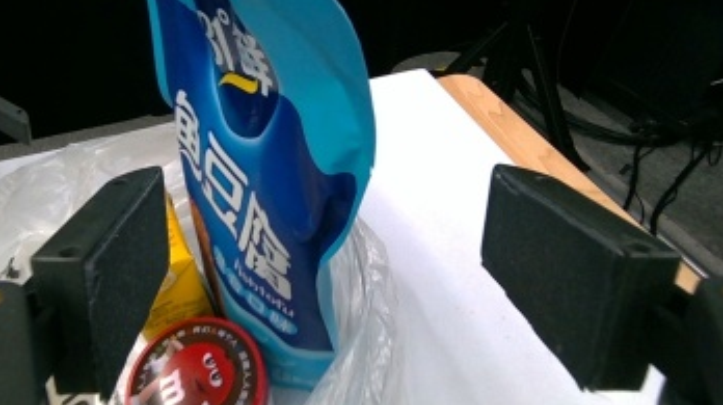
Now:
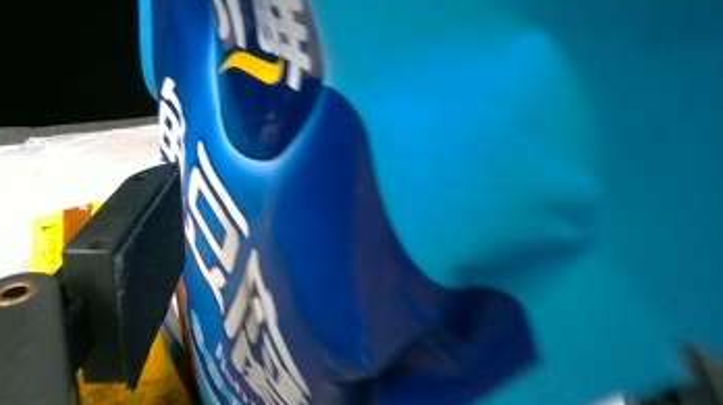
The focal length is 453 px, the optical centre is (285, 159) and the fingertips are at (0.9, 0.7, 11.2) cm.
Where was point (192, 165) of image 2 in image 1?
[206, 147]
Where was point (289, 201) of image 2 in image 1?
[269, 157]
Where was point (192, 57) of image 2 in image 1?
[198, 77]
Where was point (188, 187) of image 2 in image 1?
[204, 163]
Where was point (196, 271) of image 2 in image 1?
[215, 218]
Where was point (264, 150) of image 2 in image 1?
[252, 131]
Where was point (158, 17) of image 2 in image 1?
[169, 47]
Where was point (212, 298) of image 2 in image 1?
[228, 232]
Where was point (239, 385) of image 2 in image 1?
[251, 278]
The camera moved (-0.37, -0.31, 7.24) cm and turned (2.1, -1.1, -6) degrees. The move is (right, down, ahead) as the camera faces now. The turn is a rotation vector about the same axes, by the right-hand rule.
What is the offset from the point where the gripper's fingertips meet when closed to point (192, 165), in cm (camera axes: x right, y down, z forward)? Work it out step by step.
In image 1: (206, 147)
Lens distortion: small
Corrected for the turn = (206, 147) rotated by (-2.1, 1.1, 6) degrees = (216, 156)
Disparity in x = 216 - 192 = 24 px
Pixels from centre = 216 - 285 = -69 px
Depth = (focal length × move right - pixels from centre × move ahead) / disparity = (453 × (-0.37) - (-69) × 7.24) / 24 = (-167.61 - (-499.56)) / 24 = 331.95 / 24 = 13.8 cm
Right of the camera = (x - centre x) × depth / focal length = (192 - 285) × 13.8 / 453 = -2.8 cm
Down from the camera = (y - centre y) × depth / focal length = (165 - 159) × 13.8 / 453 = 0.2 cm
From the fingertips = (right, down, depth) - fingertips = (-2.8, 0.2, 13.8) - (0.9, 0.7, 11.2) = (-3.7, -0.5, 2.6) cm
Is that point where the fingertips would close? no
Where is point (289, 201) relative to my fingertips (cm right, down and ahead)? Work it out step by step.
In image 1: (269, 157)
Lens distortion: small
Corrected for the turn = (269, 157) rotated by (-2.1, 1.1, 6) degrees = (277, 172)
Disparity in y = 172 - 201 = -29 px
Pixels from centre = 172 - 159 = 13 px
Depth = (focal length × move down - pixels from centre × move ahead) / disparity = (453 × (-0.31) - 13 × 7.24) / (-29) = (-140.43 - 94.12) / (-29) = -234.55 / (-29) = 8.1 cm
Right of the camera = (x - centre x) × depth / focal length = (289 - 285) × 8.1 / 453 = 0.1 cm
Down from the camera = (y - centre y) × depth / focal length = (201 - 159) × 8.1 / 453 = 0.8 cm
From the fingertips = (right, down, depth) - fingertips = (0.1, 0.8, 8.1) - (0.9, 0.7, 11.2) = (-0.8, 0.1, -3.1) cm
Is that point where the fingertips would close? maybe
